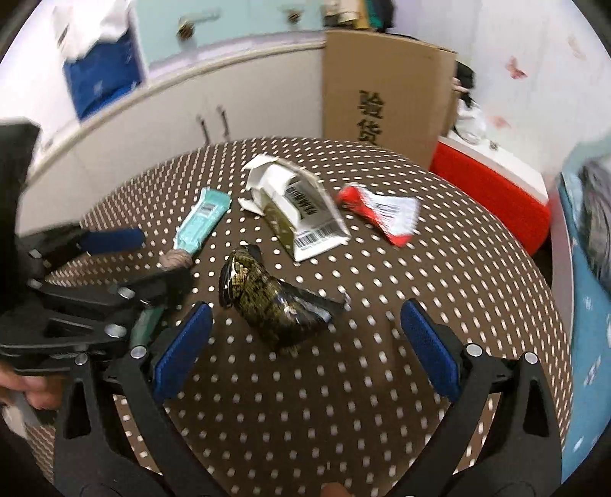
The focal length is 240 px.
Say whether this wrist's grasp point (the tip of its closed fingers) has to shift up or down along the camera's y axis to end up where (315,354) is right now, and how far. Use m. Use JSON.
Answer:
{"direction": "down", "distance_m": 0.028}

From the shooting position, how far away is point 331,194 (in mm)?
194

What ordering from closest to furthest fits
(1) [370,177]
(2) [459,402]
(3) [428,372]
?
(2) [459,402]
(3) [428,372]
(1) [370,177]

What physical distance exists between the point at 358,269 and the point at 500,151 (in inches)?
53.72

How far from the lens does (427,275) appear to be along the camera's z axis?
0.14 metres

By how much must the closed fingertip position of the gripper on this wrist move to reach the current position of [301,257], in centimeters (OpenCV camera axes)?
(-0.5, -2.3, 2.2)

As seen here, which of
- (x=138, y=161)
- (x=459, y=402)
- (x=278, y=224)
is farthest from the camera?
(x=138, y=161)

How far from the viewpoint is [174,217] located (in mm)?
185

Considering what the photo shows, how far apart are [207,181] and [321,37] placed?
3.276 feet

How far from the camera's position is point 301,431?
8.7 cm

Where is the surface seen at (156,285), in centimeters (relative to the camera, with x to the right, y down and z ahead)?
(-8.2, 2.7, 10.7)

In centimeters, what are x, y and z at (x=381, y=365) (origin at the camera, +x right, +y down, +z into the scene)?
(4.0, 7.0, 10.9)

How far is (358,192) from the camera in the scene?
0.553ft

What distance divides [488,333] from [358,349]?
3.60 inches

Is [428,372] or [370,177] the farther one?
[370,177]

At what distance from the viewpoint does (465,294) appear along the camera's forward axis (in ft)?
0.43

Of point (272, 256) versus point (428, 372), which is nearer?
point (428, 372)

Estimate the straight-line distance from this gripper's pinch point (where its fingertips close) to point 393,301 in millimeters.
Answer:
52

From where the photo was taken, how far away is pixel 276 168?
5.74 inches

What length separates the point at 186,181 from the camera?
0.713ft

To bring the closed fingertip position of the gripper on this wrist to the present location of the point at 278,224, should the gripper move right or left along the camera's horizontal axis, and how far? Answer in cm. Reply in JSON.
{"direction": "left", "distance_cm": 1.9}

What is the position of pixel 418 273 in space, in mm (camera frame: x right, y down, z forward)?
(75, 25, 144)

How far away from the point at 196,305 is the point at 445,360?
106 millimetres

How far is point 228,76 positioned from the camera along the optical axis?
0.54m

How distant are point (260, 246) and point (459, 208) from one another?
0.579 feet

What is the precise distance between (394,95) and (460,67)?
0.59 m

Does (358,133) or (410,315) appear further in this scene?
(358,133)
